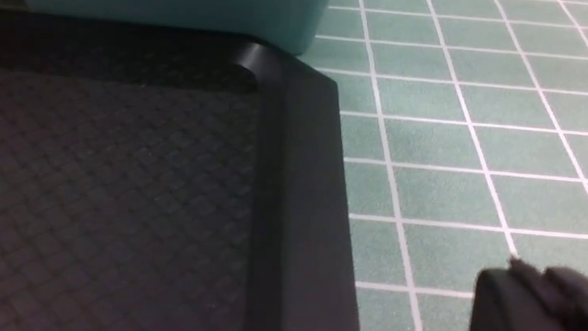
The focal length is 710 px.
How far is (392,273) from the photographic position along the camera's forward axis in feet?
0.960

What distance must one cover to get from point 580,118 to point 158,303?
0.253 m

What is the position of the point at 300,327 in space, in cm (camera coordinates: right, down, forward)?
(0.2, 5.1, 22.9)

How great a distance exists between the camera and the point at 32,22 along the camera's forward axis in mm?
376

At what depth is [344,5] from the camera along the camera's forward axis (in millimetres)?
461

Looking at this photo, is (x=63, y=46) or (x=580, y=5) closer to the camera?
(x=63, y=46)

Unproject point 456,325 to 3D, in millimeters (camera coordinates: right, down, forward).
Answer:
(61, 61, 276)

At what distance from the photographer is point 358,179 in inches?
13.15

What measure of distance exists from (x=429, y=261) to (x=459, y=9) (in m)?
0.231

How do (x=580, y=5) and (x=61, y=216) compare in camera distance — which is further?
(x=580, y=5)

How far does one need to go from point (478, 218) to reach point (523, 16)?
207 millimetres

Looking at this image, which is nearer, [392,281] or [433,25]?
[392,281]

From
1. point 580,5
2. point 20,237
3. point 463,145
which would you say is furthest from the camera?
point 580,5

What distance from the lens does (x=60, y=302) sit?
258 mm

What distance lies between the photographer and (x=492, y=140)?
36.8cm

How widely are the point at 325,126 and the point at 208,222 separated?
6.5 centimetres

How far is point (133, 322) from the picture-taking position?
255 mm

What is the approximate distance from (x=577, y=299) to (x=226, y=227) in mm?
208

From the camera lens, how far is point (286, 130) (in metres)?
0.302

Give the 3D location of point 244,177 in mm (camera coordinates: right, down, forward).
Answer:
(-22, 5, 320)

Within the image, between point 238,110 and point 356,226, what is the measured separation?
0.090 meters

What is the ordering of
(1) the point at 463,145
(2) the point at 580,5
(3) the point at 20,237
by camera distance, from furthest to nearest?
(2) the point at 580,5 → (1) the point at 463,145 → (3) the point at 20,237

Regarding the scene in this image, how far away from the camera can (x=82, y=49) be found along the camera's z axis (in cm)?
37.3
